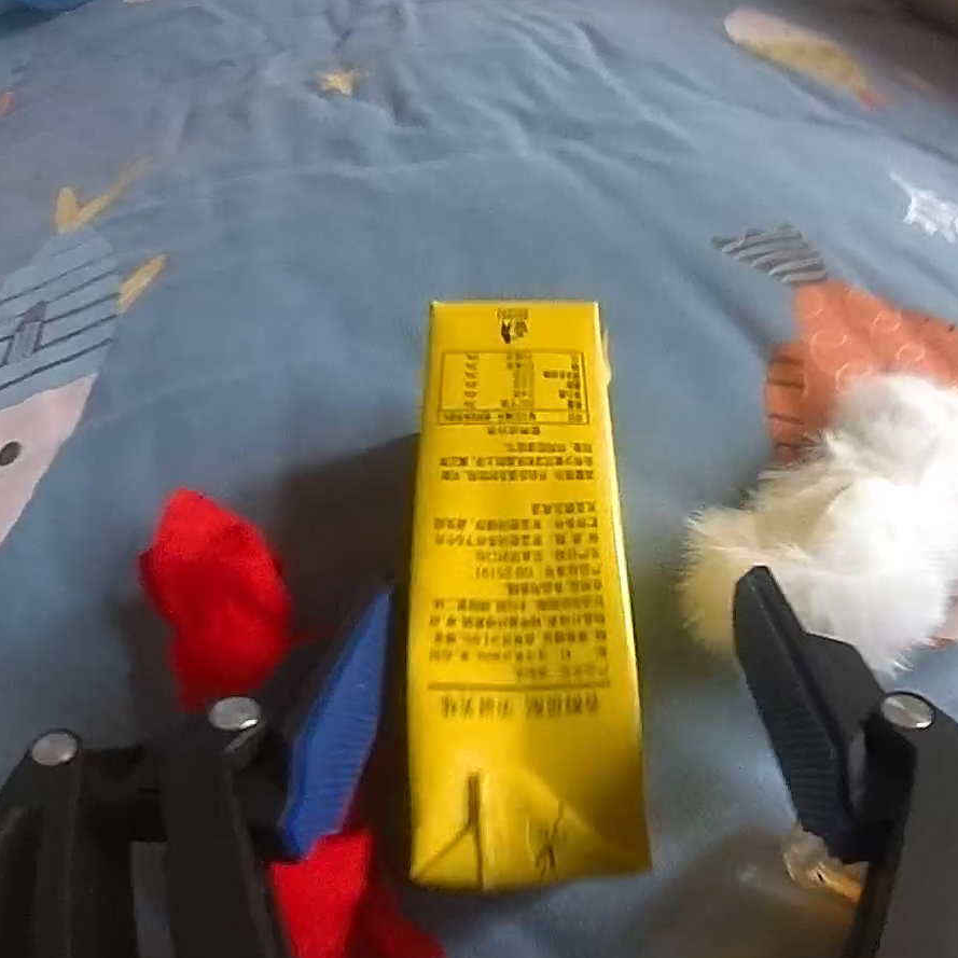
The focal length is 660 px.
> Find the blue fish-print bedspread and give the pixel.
(458, 151)
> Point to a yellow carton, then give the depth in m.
(519, 592), 0.110 metres
